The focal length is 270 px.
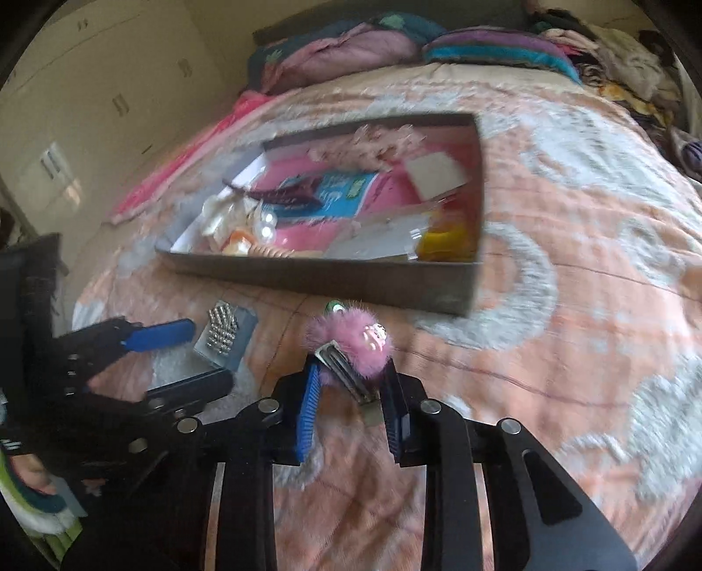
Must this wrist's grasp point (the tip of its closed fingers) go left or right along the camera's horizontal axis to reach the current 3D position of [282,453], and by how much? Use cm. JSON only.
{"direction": "left", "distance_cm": 1.9}

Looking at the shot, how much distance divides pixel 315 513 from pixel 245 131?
32.13 inches

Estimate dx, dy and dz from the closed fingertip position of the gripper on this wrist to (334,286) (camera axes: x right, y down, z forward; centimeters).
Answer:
(-0.9, -3.7, 2.3)

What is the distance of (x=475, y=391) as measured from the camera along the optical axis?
0.107m

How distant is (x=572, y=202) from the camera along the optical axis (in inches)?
5.99

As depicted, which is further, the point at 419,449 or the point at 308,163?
the point at 308,163

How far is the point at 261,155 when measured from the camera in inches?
13.83

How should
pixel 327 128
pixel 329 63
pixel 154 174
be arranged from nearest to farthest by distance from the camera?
pixel 327 128, pixel 154 174, pixel 329 63

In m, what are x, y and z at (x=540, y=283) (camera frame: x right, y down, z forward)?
(0.109, -0.002, 0.126)

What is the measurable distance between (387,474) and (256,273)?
0.144 meters

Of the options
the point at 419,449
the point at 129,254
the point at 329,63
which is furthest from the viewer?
the point at 329,63

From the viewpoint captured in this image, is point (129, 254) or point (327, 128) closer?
point (327, 128)

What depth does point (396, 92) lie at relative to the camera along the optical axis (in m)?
0.457

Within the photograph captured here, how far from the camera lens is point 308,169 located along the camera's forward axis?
0.297 meters

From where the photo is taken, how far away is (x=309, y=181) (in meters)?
0.216

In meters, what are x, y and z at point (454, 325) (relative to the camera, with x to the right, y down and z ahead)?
(0.054, 0.019, 0.130)

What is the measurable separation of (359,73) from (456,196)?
1184 mm

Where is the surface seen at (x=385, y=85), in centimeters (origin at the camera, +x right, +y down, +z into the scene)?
(8.9, -48.5, 50.9)

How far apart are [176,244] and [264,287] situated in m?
0.159

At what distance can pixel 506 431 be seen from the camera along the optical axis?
0.199 feet

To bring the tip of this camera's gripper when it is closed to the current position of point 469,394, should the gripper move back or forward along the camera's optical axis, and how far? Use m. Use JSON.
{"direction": "back", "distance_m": 0.022}

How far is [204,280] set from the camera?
0.728ft

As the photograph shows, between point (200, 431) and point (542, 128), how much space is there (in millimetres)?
439

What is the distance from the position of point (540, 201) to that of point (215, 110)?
303.2 centimetres

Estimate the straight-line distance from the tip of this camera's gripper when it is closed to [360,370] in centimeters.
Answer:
3.1

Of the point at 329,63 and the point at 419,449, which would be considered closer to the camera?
the point at 419,449

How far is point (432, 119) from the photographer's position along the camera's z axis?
24.1 centimetres
